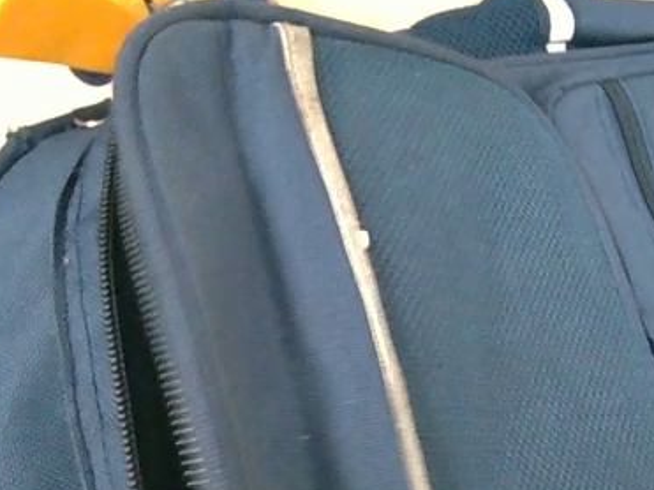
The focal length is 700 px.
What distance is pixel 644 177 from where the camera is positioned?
9.98 inches

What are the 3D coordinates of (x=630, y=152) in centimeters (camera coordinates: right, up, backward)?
(11.1, 3.4, -25.9)

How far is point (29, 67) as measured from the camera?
1.139ft

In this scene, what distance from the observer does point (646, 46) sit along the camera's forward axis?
0.309 metres

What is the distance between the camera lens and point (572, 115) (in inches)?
10.35

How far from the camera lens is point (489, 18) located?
0.940 ft

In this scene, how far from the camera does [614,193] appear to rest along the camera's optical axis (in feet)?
0.809

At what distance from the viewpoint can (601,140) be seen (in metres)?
0.259

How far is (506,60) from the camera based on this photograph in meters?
0.275

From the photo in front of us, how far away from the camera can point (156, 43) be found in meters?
0.137
